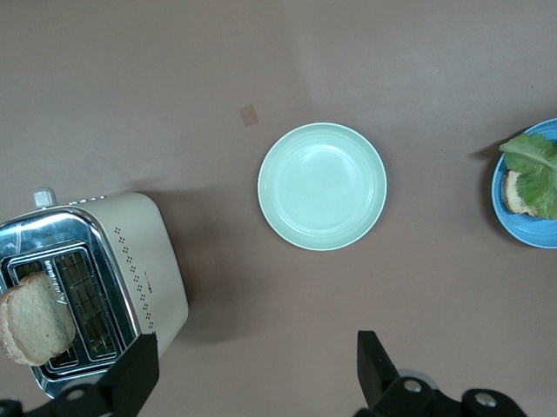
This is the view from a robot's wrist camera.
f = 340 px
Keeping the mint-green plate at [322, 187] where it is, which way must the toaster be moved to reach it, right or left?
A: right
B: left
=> A
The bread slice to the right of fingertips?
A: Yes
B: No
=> B
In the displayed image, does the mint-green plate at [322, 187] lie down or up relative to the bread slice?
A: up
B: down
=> A
